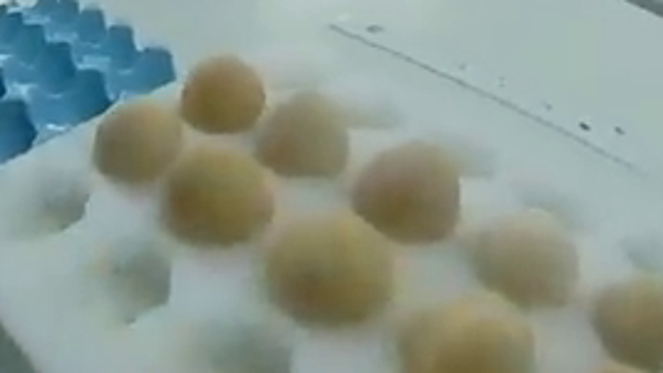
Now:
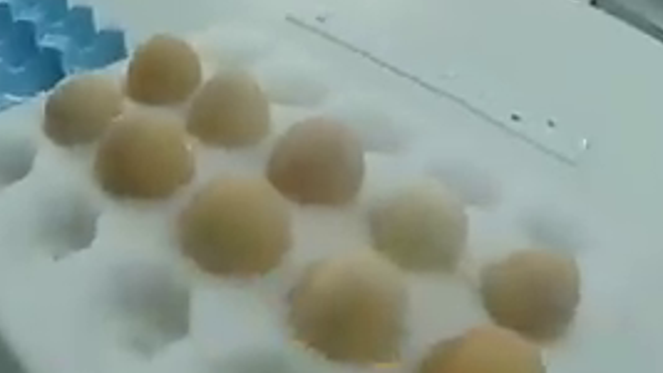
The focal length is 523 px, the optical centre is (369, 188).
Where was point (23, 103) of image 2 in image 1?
[67, 132]
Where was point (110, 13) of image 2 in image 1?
[150, 31]
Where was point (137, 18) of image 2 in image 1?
[180, 36]
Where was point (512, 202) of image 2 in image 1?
[602, 219]
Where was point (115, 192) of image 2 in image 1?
[185, 231]
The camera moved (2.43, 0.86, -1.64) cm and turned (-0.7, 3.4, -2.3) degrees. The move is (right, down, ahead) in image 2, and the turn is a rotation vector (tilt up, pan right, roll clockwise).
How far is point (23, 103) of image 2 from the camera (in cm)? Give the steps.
Same point in image 1: (67, 132)
Lens distortion: too large to triangulate
Depth ≈ 21.9 cm
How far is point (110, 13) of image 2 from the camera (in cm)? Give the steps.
Same point in image 1: (150, 31)
Lens distortion: too large to triangulate
Depth ≈ 39.1 cm
